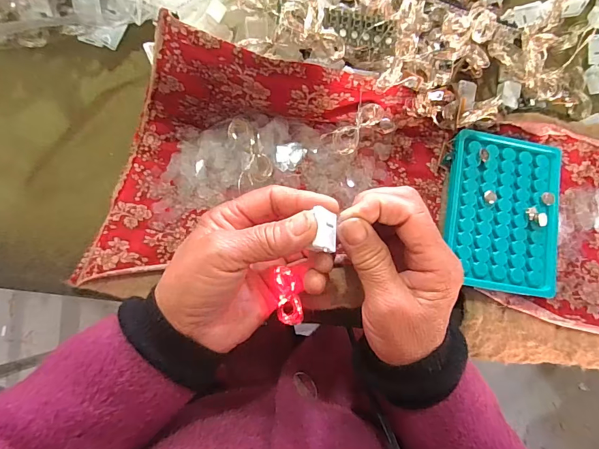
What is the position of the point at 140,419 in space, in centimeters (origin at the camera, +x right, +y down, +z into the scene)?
(-9.6, 11.8, 24.4)

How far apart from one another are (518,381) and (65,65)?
1.163 metres

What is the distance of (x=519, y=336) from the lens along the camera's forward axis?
0.317 m

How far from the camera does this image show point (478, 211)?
1.031 ft

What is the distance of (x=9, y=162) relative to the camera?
0.325m

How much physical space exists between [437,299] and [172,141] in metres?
0.241

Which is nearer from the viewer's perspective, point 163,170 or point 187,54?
point 187,54

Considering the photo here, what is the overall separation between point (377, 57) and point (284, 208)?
154 millimetres

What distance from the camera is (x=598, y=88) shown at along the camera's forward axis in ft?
1.154

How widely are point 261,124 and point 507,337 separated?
279 millimetres

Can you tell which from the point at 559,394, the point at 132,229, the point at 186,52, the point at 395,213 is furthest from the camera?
the point at 559,394

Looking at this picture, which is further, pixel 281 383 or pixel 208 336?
pixel 281 383

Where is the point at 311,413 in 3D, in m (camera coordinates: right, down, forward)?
(0.011, 0.152, 0.312)

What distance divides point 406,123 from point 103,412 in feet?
1.000

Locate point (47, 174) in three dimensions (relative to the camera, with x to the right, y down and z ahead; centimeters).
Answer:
(-20.2, -4.1, 32.6)

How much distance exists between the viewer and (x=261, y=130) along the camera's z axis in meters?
0.325

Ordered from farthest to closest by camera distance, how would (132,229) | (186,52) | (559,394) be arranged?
1. (559,394)
2. (132,229)
3. (186,52)

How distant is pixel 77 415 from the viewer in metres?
0.232

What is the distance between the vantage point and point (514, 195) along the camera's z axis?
0.315 meters

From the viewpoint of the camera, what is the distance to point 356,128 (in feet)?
1.015

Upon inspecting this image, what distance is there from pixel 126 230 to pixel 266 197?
0.127m

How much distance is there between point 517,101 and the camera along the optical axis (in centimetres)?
33.9

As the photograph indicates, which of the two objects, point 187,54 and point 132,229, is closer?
point 187,54
